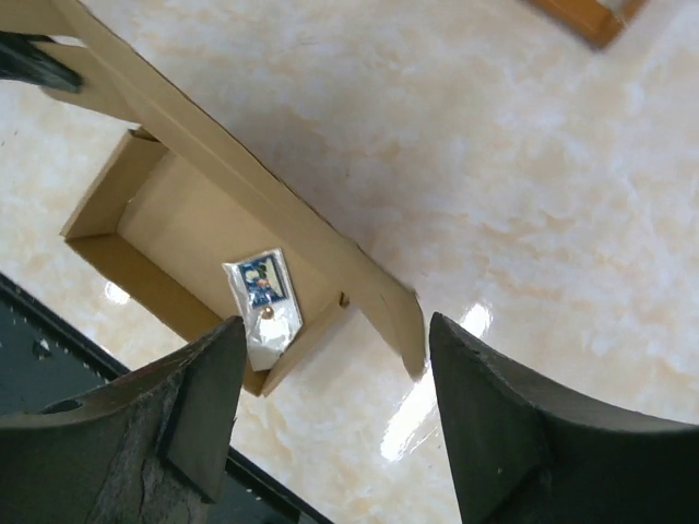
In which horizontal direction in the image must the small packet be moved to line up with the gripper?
Right.
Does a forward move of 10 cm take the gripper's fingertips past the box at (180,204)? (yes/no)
No.
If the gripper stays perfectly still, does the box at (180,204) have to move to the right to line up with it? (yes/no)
Yes.
